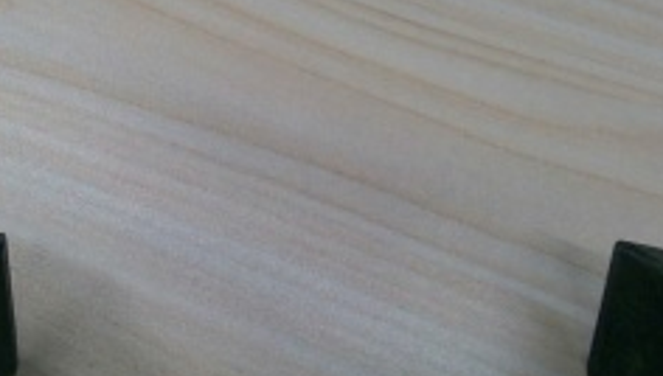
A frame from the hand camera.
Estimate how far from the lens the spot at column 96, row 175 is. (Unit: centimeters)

11.1 cm

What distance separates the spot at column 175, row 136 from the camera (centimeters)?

11.7 cm

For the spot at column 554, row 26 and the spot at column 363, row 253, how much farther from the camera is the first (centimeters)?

3.0 cm

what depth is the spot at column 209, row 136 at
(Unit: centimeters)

11.8 cm

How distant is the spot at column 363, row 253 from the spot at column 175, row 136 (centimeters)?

4.3 cm

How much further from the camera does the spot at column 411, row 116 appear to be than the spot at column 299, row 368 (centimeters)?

2.6 cm

